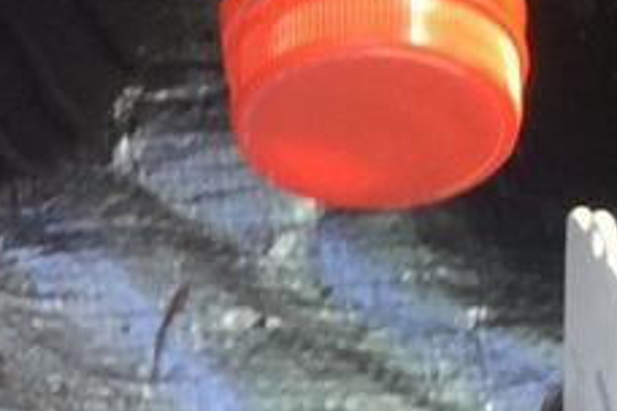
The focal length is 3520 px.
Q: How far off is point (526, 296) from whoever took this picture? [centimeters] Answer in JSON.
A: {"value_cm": 68.8}
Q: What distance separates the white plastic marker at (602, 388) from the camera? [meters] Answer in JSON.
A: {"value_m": 0.544}
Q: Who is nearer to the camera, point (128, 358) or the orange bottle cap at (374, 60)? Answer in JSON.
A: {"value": "orange bottle cap at (374, 60)"}
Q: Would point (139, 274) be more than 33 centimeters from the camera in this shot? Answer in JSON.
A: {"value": true}
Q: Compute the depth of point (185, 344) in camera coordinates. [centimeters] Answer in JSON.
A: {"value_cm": 67.1}
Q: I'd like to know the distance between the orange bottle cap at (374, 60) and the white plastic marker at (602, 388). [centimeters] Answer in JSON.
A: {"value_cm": 9.5}
